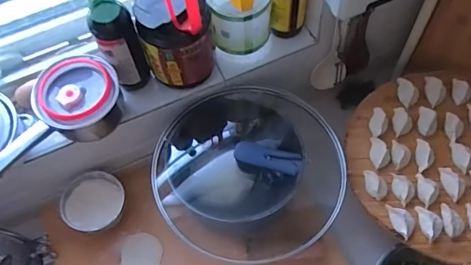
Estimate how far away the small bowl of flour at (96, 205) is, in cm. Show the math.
Edge pixels: (59, 203), (125, 203)
True span ≈ 12.5 cm
Apparent span = 125 − 59 = 66 px
Focal length ≈ 430 px
Depth = focal length × true span ÷ apparent span = 430 × 12.5 ÷ 66 = 81.4 cm
